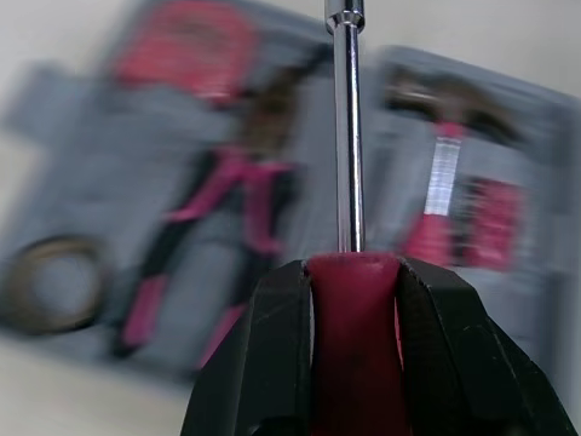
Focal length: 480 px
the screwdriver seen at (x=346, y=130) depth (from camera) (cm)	10.6
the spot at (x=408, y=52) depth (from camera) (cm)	25.2
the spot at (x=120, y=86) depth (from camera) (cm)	23.7
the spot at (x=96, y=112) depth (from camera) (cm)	23.4
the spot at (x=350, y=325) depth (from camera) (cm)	8.2
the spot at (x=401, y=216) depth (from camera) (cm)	22.0
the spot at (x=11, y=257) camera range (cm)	19.9
